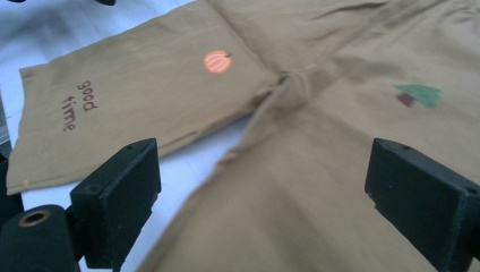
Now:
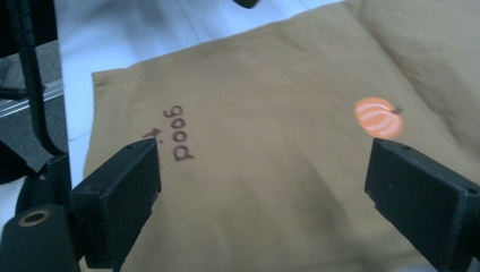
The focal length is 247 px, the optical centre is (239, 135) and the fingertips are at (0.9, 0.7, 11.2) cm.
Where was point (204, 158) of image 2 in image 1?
[105, 106]
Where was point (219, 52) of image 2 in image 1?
[115, 43]
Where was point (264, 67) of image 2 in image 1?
[148, 47]
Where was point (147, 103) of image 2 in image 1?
[65, 83]
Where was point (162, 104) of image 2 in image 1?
[76, 82]
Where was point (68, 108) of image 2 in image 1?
[4, 98]
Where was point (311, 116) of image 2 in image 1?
[177, 69]
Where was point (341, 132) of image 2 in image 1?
[194, 74]
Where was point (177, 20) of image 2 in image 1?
[79, 30]
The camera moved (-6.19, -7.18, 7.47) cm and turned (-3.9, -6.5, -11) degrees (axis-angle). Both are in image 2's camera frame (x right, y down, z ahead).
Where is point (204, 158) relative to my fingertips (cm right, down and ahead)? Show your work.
Match in image 1: (105, 106)
Lens distortion: small
Without the rotation = (105, 106) rotated by (3.9, 6.5, 11) degrees = (147, 69)
Disparity in y = 69 − 158 = -89 px
Pixels from centre = 69 − 135 = -66 px
Depth = (focal length × move down − pixels from centre × move ahead) / disparity = (247 × (-7.18) − (-66) × 7.47) / (-89) = (-1773.46 − (-493.02)) / (-89) = -1280.44 / (-89) = 14.4 cm
Right of the camera = (x − centre x) × depth / focal length = (204 − 239) × 14.4 / 247 = -2.0 cm
Down from the camera = (y − centre y) × depth / focal length = (158 − 135) × 14.4 / 247 = 1.3 cm
Offset = (right, down, depth) − fingertips = (-2.0, 1.3, 14.4) − (0.9, 0.7, 11.2) = (-2.9, 0.6, 3.2) cm
Between the fingers? no
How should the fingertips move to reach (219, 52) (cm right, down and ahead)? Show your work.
Match in image 1: (115, 43)
Lens distortion: small
Without the rotation = (115, 43) rotated by (3.9, 6.5, 11) degrees = (166, 9)
Disparity in x = 166 − 219 = -53 px
Pixels from centre = 166 − 239 = -73 px
Depth = (focal length × move right − pixels from centre × move ahead) / disparity = (247 × (-6.19) − (-73) × 7.47) / (-53) = (-1528.93 − (-545.31)) / (-53) = -983.62 / (-53) = 18.6 cm
Right of the camera = (x − centre x) × depth / focal length = (219 − 239) × 18.6 / 247 = -1.5 cm
Down from the camera = (y − centre y) × depth / focal length = (52 − 135) × 18.6 / 247 = -6.3 cm
Offset = (right, down, depth) − fingertips = (-1.5, -6.3, 18.6) − (0.9, 0.7, 11.2) = (-2.4, -7.0, 7.4) cm
Between the fingers? no
